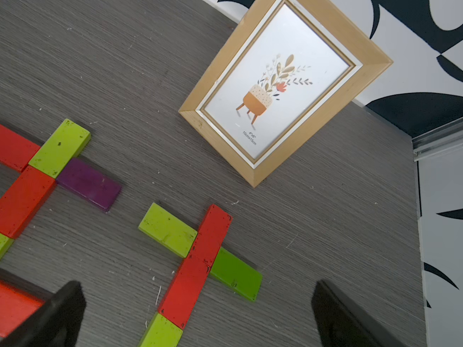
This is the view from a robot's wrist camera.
Q1. What is the two-direction offset between the gripper axis and the lime green building block located at [162, 336]?
A1. Move the gripper 3.8 centimetres left and 15.0 centimetres down.

Q2. Do we move right or left to line up with the purple block located at [79, 178]?
A2. I'd say left.

Q3. Let me know the depth of the lime green building block located at [162, 336].
A3. Approximately 22.1 centimetres.

Q4. how much further forward from the fingertips to the purple block located at [79, 178]
A4. 14.8 centimetres more.

